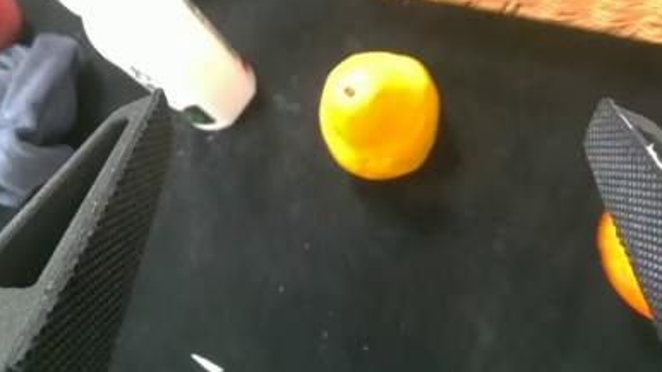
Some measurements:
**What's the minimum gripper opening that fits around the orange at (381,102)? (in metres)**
around 0.066 metres

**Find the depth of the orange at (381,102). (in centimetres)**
around 27.6 centimetres

